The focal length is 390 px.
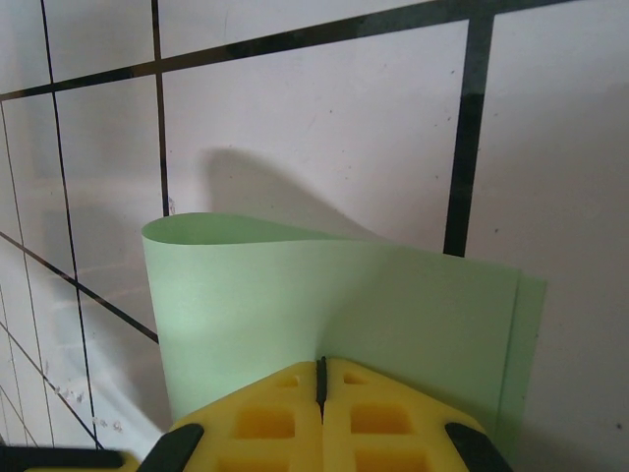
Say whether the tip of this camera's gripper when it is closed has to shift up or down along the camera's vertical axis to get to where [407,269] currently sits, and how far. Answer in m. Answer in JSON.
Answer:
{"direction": "up", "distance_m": 0.029}

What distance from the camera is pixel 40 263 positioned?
0.815 feet

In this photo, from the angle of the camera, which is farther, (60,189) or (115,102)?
(60,189)

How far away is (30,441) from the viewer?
371mm

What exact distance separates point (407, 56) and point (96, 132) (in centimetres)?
14.1

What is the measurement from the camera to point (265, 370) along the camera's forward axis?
100 millimetres

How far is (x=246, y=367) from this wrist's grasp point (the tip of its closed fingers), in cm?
2.3

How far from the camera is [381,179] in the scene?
0.077 m

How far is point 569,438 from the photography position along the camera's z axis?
0.204 feet

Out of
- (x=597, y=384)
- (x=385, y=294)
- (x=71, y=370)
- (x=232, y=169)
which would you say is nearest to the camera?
(x=597, y=384)

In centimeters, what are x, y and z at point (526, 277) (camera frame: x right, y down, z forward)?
(3.4, 0.6, 6.2)

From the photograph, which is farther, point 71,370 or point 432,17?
point 71,370

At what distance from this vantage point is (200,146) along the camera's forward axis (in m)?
0.114

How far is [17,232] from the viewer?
0.903 feet

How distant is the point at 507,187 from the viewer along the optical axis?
0.204ft

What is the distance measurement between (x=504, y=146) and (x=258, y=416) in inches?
2.49

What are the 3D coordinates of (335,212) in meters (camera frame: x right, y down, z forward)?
(0.005, -0.006, 0.086)

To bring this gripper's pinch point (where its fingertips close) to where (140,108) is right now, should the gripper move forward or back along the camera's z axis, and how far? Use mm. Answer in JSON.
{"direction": "forward", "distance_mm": 41}

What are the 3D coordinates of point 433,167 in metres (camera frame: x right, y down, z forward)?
(0.021, -0.013, 0.070)

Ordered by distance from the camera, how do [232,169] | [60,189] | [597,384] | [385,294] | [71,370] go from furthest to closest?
[71,370]
[60,189]
[232,169]
[385,294]
[597,384]

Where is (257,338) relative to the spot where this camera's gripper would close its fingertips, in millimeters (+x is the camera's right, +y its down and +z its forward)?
(-17, -9, 6)

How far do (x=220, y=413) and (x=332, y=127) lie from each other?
6.0 cm

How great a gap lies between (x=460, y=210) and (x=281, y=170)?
4.4 centimetres

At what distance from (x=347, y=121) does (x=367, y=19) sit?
0.75 inches

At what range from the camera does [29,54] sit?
0.645ft

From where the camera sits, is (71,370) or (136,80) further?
(71,370)
